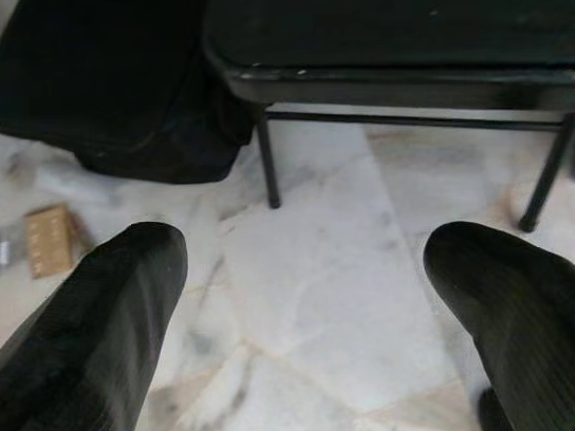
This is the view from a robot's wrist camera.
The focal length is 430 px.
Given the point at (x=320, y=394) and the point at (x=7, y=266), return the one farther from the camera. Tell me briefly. Probably the point at (x=7, y=266).
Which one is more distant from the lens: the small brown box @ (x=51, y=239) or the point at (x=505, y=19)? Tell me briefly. The small brown box @ (x=51, y=239), by depth.
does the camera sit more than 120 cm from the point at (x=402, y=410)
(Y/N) N
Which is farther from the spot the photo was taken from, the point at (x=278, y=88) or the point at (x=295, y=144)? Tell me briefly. The more distant is the point at (x=295, y=144).
